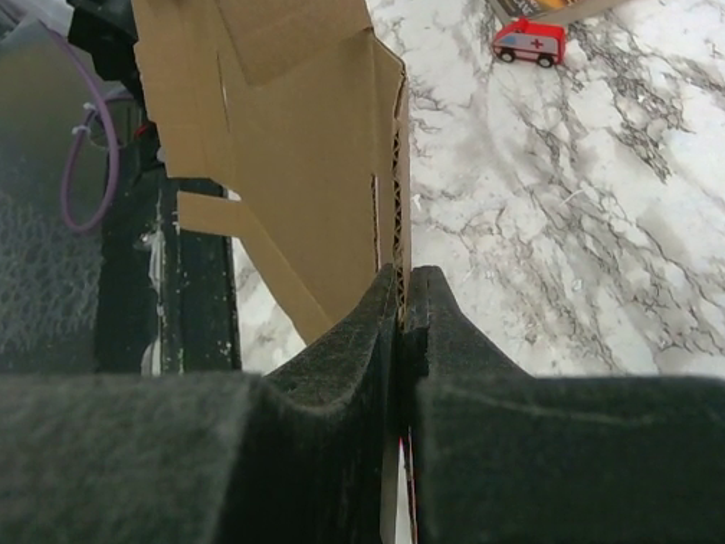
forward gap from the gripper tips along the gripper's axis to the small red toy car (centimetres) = 38.0
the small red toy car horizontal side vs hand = right
